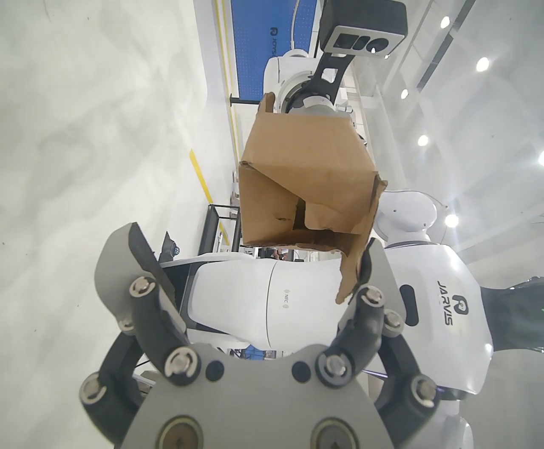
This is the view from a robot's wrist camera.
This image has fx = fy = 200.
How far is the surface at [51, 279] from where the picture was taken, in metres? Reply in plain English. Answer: The surface at [51, 279] appears at a camera distance of 0.16 metres.
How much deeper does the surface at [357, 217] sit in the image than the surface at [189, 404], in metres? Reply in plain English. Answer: The depth of the surface at [357, 217] exceeds that of the surface at [189, 404] by 0.05 metres.
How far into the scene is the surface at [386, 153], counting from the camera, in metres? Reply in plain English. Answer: The range from the camera to the surface at [386, 153] is 4.57 metres.
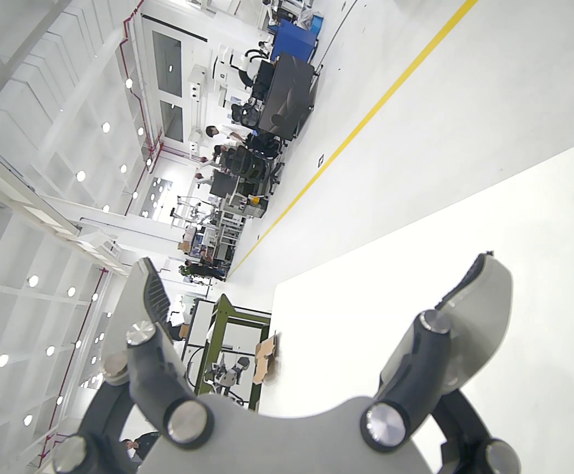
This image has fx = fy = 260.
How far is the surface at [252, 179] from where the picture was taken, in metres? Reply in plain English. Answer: The surface at [252, 179] appears at a camera distance of 3.60 metres.
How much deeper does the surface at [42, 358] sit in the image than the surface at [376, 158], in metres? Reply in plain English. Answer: The depth of the surface at [42, 358] exceeds that of the surface at [376, 158] by 3.42 metres.
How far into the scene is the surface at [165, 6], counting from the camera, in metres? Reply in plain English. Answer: The range from the camera to the surface at [165, 6] is 5.39 metres.
